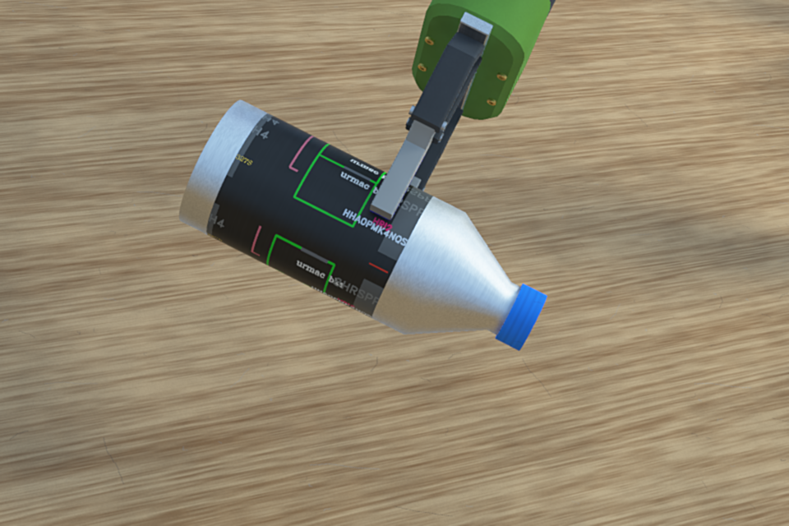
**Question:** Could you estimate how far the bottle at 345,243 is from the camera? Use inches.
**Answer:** approximately 28.1 inches

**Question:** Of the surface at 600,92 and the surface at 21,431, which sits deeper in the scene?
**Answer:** the surface at 600,92

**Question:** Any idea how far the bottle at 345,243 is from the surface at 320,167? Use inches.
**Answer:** approximately 1.5 inches

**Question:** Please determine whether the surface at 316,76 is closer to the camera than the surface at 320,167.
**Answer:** no

